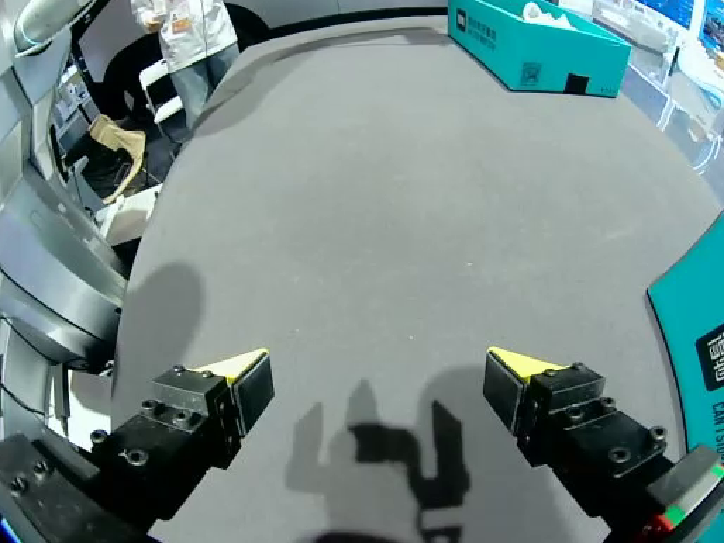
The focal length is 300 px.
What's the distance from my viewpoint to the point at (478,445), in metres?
About 0.188 m
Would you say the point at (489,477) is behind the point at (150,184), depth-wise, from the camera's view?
No
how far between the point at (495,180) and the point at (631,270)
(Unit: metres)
About 0.195 m
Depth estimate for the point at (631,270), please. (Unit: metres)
About 0.225 m
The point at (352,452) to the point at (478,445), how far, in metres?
About 0.095 m
